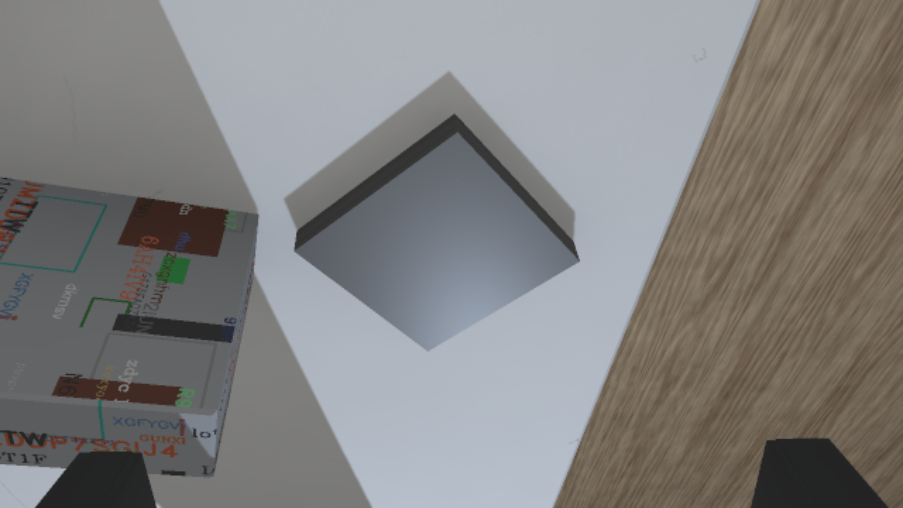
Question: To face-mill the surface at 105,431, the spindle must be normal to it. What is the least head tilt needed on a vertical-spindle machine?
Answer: 0 degrees

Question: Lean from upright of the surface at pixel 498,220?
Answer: 90 degrees

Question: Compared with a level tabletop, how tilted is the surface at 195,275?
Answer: 90 degrees

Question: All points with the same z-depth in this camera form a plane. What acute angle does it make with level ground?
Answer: 42 degrees

